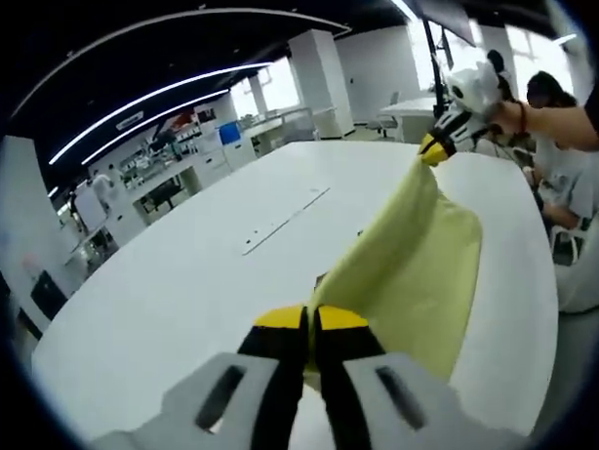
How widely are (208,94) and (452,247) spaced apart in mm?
7382

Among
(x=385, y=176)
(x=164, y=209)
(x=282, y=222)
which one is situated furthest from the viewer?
(x=164, y=209)

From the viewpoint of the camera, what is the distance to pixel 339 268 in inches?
5.62

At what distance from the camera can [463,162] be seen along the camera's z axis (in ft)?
1.619

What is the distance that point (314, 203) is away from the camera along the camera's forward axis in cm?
51.0

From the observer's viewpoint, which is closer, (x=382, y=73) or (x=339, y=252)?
(x=339, y=252)

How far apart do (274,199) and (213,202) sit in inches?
11.01

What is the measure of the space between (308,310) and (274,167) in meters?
0.806

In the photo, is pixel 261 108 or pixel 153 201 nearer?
pixel 153 201

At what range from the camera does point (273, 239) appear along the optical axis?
431mm

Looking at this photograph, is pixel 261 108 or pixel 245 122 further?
pixel 261 108

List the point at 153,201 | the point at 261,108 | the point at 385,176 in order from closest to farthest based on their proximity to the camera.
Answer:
the point at 385,176
the point at 153,201
the point at 261,108

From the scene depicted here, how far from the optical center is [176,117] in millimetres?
5004

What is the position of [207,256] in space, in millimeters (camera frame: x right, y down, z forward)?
(-214, 73, 442)

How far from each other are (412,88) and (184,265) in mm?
4979

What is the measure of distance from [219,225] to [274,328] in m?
0.507

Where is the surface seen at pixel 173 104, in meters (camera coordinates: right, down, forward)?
(-3.958, -3.656, 4.693)

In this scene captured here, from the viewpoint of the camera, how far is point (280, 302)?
0.294 metres

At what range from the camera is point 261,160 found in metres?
1.021

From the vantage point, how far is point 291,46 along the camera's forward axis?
337.1 cm

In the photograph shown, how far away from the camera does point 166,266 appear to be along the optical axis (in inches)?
17.70

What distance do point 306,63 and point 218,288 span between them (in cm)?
476.8

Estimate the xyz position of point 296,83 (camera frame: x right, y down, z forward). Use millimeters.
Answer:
(-128, -3746, 4558)
